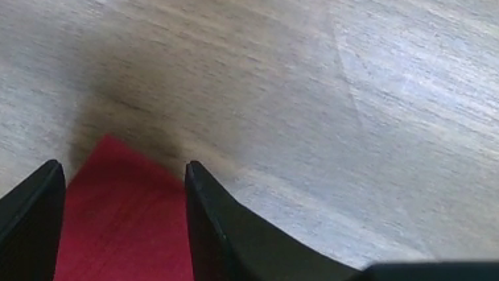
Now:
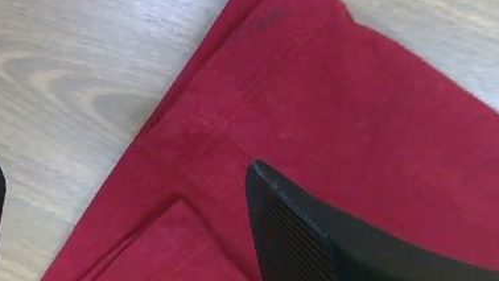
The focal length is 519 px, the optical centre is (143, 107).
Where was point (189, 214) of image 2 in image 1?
out of view
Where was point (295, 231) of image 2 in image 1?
on the gripper
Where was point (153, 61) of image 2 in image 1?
out of view
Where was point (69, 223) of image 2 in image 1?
out of view
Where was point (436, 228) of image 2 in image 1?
out of view
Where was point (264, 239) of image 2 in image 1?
on the gripper
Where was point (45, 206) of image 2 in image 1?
out of view
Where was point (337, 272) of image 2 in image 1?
on the gripper
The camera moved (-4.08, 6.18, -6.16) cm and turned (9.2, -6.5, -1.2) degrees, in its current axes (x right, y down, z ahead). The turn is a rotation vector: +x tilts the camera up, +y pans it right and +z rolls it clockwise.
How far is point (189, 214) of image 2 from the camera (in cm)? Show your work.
In image 1: out of view, so can't triangulate
Depth by eye: about 22.9 cm
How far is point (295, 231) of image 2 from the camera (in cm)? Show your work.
In image 1: it moves with the camera, so can't triangulate
Depth by eye: about 10.4 cm
